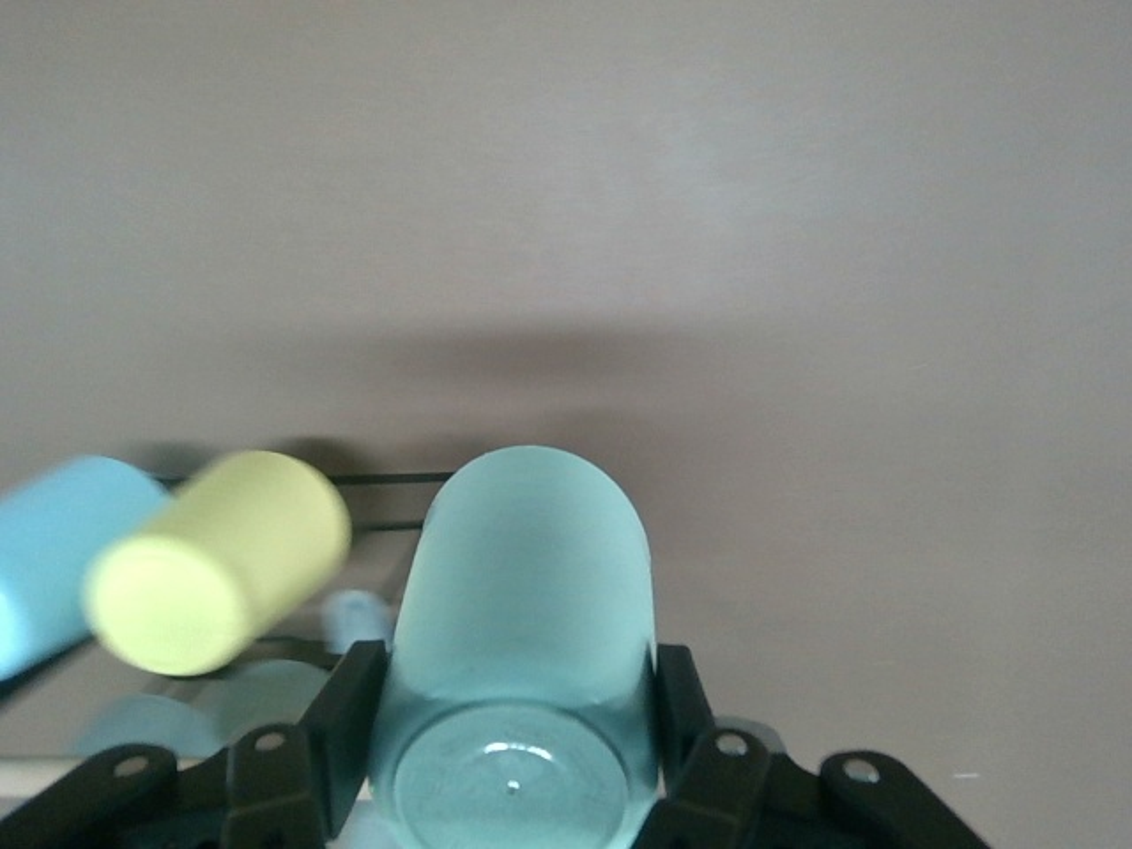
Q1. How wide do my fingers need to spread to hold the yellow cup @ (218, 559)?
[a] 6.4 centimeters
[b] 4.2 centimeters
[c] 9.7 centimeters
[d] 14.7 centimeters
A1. a

